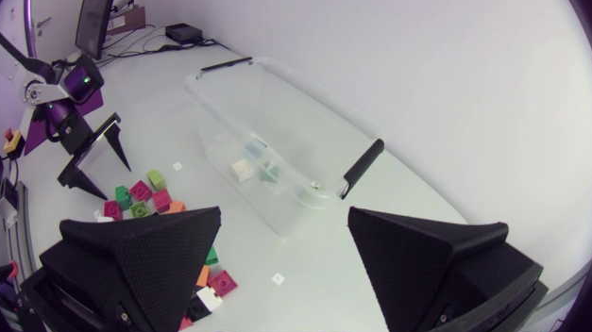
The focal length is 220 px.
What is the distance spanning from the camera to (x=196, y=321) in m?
0.208

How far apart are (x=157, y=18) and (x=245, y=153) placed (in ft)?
5.885

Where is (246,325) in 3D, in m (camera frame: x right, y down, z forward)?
(-0.067, 0.230, 0.238)

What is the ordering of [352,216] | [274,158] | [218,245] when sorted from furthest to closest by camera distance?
[218,245] → [274,158] → [352,216]

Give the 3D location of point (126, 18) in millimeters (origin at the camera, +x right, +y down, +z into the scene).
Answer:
(-1548, -1351, 1143)

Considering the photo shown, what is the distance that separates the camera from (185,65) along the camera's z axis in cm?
64.9

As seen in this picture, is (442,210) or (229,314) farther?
(442,210)

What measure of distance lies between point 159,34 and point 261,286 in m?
1.283

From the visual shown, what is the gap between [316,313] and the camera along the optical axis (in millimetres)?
273

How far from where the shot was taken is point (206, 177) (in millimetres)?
384

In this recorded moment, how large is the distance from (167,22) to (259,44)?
101.4 centimetres

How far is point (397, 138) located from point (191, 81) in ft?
1.748

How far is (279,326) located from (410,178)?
47.8cm

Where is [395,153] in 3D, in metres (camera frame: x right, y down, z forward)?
(0.294, -0.035, 0.588)

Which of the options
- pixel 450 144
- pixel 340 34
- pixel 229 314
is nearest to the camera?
pixel 229 314

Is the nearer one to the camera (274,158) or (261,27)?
(274,158)

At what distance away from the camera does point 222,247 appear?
0.309m

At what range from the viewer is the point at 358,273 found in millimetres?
331

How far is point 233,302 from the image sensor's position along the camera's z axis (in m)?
0.258

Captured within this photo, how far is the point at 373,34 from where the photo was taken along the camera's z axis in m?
0.459

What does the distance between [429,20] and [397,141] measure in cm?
34.9

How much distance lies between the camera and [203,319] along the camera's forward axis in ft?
0.743

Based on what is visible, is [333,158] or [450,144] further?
[450,144]
